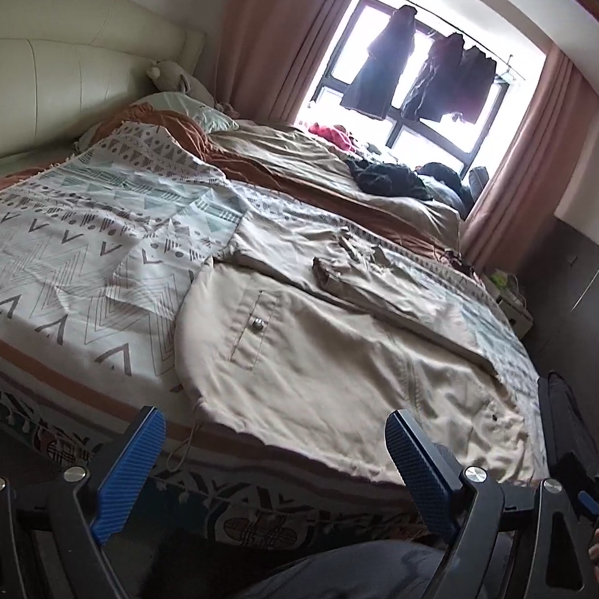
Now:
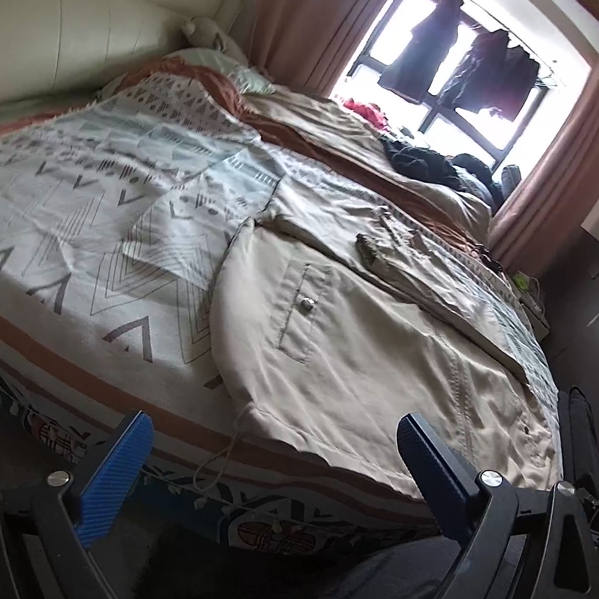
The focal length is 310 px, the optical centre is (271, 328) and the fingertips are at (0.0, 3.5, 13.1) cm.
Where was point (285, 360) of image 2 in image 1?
[235, 369]
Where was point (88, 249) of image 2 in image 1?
[78, 295]
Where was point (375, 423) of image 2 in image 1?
[316, 415]
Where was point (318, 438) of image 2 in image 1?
[258, 424]
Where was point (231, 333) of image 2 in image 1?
[188, 351]
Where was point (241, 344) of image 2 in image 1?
[196, 358]
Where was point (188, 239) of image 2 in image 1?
[158, 280]
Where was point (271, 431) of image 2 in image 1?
[216, 417]
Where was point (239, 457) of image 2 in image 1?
[198, 443]
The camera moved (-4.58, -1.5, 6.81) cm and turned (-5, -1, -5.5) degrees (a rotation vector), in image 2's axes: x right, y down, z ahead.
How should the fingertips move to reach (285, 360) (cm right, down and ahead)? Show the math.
Same point in image 1: (235, 369)
Lens distortion: small
With the camera's turn undone = (235, 369) rotated by (5, 1, 5.5) degrees = (238, 338)
Parallax in x = 238 - 285 = -47 px
Pixels from centre = 238 - 271 = -33 px
Depth = (focal length · move right - pixels from centre · move ahead) / parallax = (310 · (-4.58) - (-33) · 6.81) / (-47) = (-1419.8 - (-224.73)) / (-47) = -1195.07 / (-47) = 25.4 cm
Right of the camera = (x - centre x) · depth / focal length = (285 - 271) · 25.4 / 310 = 1.1 cm
Down from the camera = (y - centre y) · depth / focal length = (360 - 328) · 25.4 / 310 = 2.6 cm
Offset = (right, down, depth) - fingertips = (1.1, 2.6, 25.4) - (0.0, 3.5, 13.1) = (1.1, -0.9, 12.3) cm
Between the fingers? no
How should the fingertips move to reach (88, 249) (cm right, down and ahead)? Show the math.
Same point in image 1: (78, 295)
Lens distortion: too large to triangulate
Depth by eye ≈ 25.0 cm
Right of the camera ≈ -17.3 cm
Down from the camera ≈ -7.5 cm
Offset = (right, down, depth) - fingertips = (-17.3, -7.5, 25.0) - (0.0, 3.5, 13.1) = (-17.3, -11.0, 11.9) cm
Between the fingers? no
